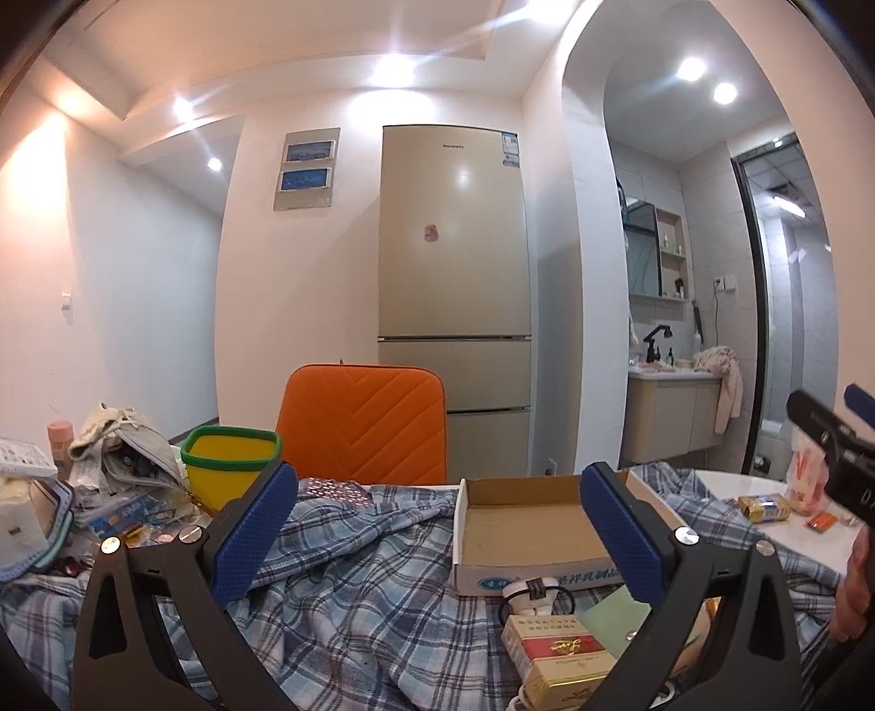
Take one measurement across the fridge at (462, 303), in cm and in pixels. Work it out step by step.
Physical size ≈ 51.0 cm
Edges: (379, 303), (530, 304)
Apparent size = √((530 - 379)² + (304 - 303)²) = 151 px
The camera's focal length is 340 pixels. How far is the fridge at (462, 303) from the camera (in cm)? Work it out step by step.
Distance from the camera = focal length · physical size / apparent size = 340 · 51.0 / 151 = 114.8 cm
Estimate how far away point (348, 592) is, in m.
0.25
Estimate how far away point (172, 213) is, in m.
2.13
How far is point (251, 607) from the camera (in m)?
0.20
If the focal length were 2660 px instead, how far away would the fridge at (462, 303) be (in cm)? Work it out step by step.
Distance from the camera = focal length · physical size / apparent size = 2660 · 51.0 / 151 = 898.4 cm
